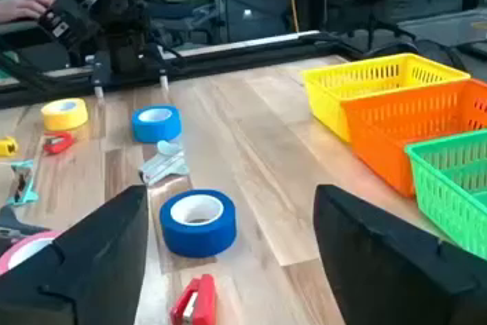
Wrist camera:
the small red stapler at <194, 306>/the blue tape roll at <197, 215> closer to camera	the small red stapler
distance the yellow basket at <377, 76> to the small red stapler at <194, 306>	0.41 m
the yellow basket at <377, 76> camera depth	0.57 m
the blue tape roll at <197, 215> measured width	0.06 m
